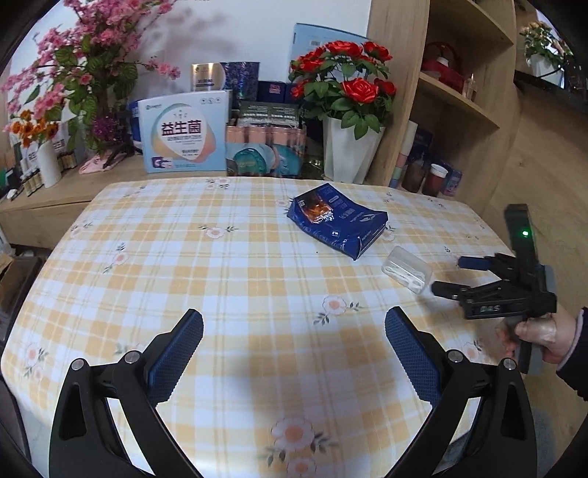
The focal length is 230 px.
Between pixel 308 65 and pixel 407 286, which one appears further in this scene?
pixel 308 65

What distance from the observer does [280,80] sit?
67.1 centimetres

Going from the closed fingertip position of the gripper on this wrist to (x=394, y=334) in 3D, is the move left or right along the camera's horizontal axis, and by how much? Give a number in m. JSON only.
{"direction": "right", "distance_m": 0.052}

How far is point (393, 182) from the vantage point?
2.074 ft

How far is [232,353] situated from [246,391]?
0.044 meters

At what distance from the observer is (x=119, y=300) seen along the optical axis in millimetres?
228

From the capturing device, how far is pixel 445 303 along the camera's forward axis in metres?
0.294

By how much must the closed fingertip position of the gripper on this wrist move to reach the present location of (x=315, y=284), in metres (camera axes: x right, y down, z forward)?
(0.031, 0.019, 0.171)

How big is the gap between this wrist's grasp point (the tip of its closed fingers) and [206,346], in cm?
14.5

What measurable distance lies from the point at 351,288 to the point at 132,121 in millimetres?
913

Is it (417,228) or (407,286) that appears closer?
(407,286)

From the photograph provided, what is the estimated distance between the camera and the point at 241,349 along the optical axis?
0.218 m

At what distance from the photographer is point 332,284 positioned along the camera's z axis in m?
0.305

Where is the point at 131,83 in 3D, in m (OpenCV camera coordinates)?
(-0.631, -0.630, 0.539)

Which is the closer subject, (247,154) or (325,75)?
(325,75)

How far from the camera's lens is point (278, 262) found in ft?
1.067

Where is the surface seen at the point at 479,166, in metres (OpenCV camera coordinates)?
(0.696, -0.290, 0.592)

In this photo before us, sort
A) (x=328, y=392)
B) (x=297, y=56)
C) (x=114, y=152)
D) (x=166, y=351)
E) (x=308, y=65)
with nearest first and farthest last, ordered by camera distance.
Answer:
(x=166, y=351) → (x=328, y=392) → (x=308, y=65) → (x=297, y=56) → (x=114, y=152)

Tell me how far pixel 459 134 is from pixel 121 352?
3.775 feet

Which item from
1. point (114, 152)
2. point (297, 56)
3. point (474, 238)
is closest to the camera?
point (474, 238)

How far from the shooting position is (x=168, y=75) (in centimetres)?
50.0

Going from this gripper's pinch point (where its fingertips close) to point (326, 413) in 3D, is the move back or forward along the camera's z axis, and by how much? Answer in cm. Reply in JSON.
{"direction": "forward", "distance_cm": 4.3}

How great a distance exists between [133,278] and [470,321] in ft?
1.711

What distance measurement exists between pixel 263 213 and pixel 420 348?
1.217 feet

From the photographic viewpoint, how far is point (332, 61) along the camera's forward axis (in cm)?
37.9

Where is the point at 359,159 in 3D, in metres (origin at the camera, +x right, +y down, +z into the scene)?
(0.180, -0.230, 0.561)

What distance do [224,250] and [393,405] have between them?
305 mm
